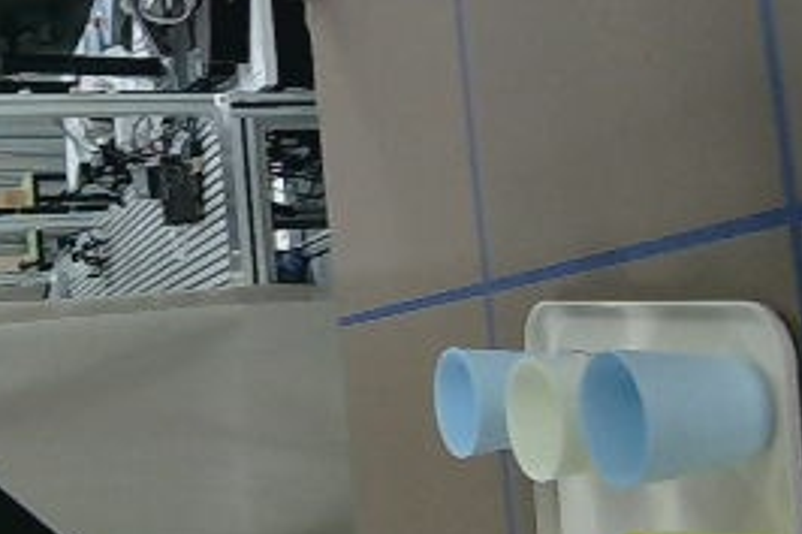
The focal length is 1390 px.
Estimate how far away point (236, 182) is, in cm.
213.3
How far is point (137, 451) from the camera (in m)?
2.00
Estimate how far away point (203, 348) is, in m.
2.03
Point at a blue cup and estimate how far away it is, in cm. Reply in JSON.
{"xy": [664, 417], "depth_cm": 72.4}
